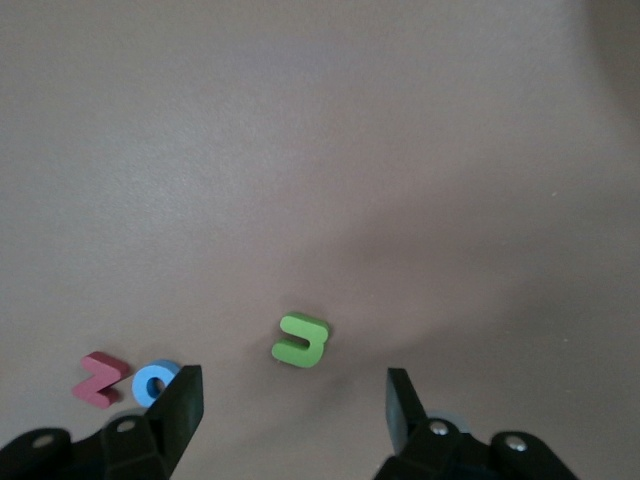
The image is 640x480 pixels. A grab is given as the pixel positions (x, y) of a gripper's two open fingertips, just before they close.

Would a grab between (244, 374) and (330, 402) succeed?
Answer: No

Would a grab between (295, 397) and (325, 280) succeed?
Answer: Yes

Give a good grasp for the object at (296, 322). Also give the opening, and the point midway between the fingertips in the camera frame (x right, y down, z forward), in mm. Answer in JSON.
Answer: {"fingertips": [[257, 324], [346, 351]], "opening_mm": 46, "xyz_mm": [-10, 49, 194]}

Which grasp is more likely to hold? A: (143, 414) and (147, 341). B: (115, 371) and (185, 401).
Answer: A

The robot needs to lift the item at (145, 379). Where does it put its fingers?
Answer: [[128, 416], [186, 341]]

